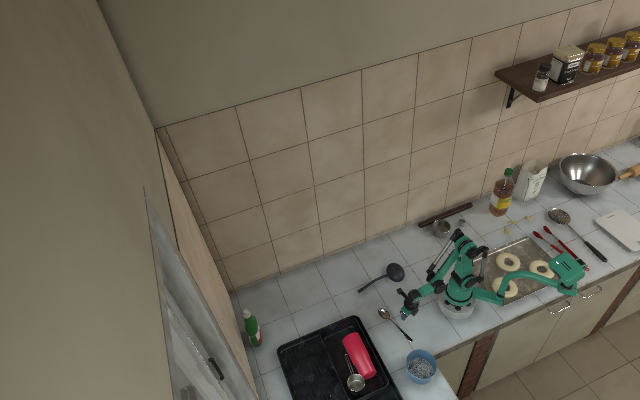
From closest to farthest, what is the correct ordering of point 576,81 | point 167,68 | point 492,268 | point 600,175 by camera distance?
point 167,68, point 576,81, point 492,268, point 600,175

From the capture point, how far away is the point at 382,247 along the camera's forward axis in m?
2.037

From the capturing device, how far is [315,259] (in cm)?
201.1

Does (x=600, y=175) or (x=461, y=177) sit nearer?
(x=461, y=177)

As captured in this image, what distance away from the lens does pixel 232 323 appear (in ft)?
5.211

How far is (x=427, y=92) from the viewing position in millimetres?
1610

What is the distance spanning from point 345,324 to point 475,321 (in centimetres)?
53.5

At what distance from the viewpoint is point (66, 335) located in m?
0.293

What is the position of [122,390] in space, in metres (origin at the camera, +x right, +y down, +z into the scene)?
(-0.168, 0.162, 0.356)

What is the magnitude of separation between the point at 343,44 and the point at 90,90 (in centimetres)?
90.2

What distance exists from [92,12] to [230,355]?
930 mm

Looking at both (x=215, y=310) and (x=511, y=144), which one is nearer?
(x=215, y=310)

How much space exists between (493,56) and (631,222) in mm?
1103

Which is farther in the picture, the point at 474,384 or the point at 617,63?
the point at 474,384

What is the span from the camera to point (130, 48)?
3.671ft

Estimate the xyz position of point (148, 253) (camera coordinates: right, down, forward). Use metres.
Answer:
(-0.259, 0.081, 0.631)

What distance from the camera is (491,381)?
2.290 m

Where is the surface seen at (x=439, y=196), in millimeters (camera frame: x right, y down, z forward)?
(592, -17, 2069)

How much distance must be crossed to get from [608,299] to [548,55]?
4.274 feet

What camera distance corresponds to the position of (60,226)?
34.8 cm

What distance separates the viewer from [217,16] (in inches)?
45.32

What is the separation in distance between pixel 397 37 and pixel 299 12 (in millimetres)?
369

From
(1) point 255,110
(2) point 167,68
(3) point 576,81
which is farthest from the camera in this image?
(3) point 576,81
